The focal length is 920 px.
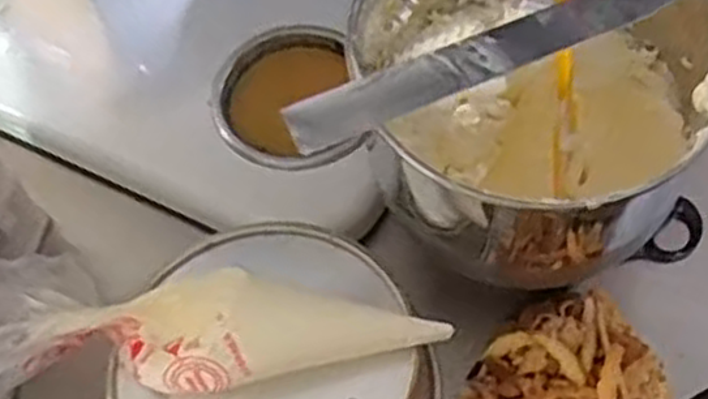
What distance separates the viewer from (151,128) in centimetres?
70.8

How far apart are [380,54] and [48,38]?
0.249m

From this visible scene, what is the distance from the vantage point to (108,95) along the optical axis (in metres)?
0.705

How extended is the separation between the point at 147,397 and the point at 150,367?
0.103 feet

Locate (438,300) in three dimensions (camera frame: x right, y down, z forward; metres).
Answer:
(0.060, 0.072, 0.645)

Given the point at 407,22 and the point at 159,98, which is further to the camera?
the point at 159,98

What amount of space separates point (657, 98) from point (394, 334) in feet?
0.801

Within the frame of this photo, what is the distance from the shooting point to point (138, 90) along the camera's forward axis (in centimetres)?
71.3

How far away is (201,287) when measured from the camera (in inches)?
22.08

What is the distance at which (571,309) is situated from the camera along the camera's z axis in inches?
24.75

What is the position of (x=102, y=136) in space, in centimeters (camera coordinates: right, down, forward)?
(-18.1, -4.5, 71.4)

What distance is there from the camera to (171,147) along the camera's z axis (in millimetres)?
707

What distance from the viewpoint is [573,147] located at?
1.998 ft

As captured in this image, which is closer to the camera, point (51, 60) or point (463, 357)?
point (463, 357)

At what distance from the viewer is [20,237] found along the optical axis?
705 mm

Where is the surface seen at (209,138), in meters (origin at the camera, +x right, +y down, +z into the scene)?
(-0.104, -0.044, 0.706)

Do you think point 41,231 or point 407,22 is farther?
point 41,231

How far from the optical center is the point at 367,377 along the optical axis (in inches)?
22.26

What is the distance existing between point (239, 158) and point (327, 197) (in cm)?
8.0

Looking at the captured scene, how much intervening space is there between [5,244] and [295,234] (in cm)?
21.4

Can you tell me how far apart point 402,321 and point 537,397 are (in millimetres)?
121
